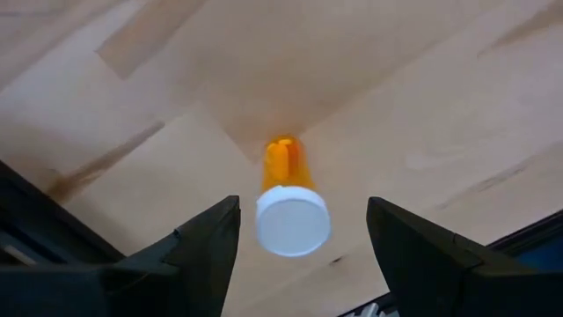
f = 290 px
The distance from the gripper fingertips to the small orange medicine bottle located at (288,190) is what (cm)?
1.3

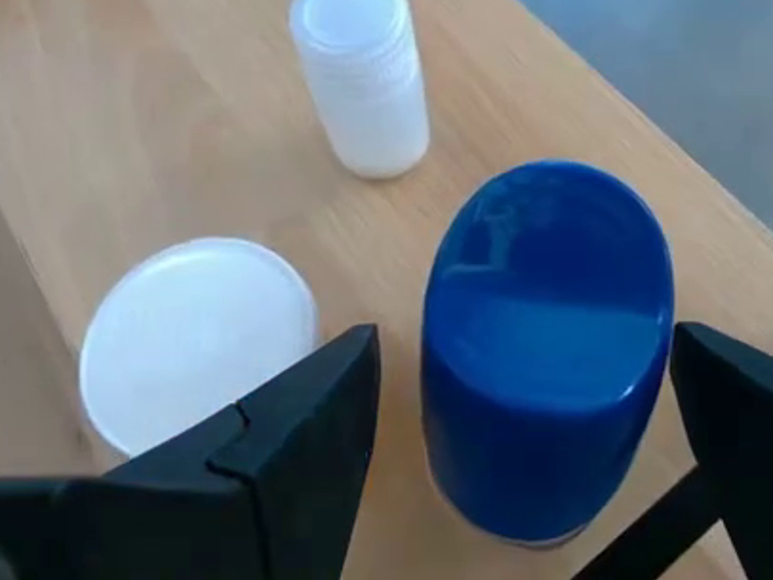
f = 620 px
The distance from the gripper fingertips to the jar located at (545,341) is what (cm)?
1.6

